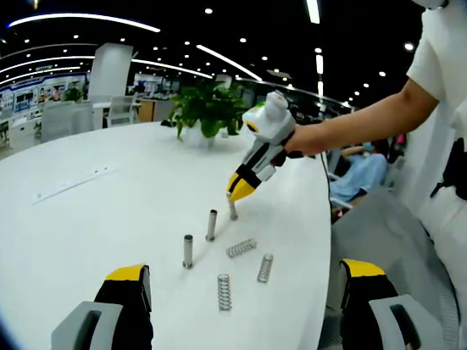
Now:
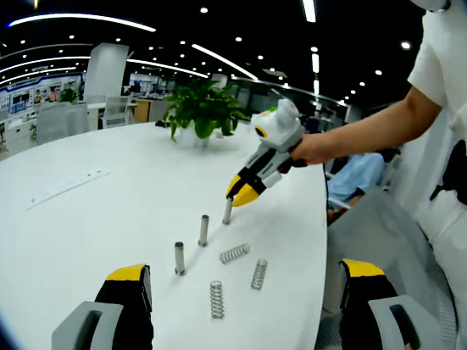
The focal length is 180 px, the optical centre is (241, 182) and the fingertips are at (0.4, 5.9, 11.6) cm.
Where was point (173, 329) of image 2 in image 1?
[178, 324]
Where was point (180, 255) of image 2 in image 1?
[190, 248]
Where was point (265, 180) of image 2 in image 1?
[259, 174]
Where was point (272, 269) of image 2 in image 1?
[277, 264]
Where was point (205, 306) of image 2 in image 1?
[212, 299]
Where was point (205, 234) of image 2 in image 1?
[213, 228]
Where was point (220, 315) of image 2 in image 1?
[227, 307]
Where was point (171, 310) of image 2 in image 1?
[177, 305]
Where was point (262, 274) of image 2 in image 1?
[268, 268]
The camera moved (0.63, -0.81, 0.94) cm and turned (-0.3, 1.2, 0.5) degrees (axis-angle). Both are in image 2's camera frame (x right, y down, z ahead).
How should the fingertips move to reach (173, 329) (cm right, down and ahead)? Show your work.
In image 1: (178, 324)
Lens distortion: too large to triangulate
Depth by eye ~ 14.4 cm
Right of the camera ~ -7.9 cm
Down from the camera ~ 17.1 cm
From the fingertips = (right, down, depth) - fingertips = (-7.9, 17.1, 14.4) - (0.4, 5.9, 11.6) = (-8.3, 11.2, 2.8) cm
Would closing now pinch that exact spot? no
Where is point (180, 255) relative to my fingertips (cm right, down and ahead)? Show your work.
In image 1: (190, 248)
Lens distortion: too large to triangulate
Depth by eye ~ 20.4 cm
Right of the camera ~ -7.7 cm
Down from the camera ~ 9.3 cm
From the fingertips = (right, down, depth) - fingertips = (-7.7, 9.3, 20.4) - (0.4, 5.9, 11.6) = (-8.1, 3.4, 8.8) cm
Would closing now pinch that exact spot? no
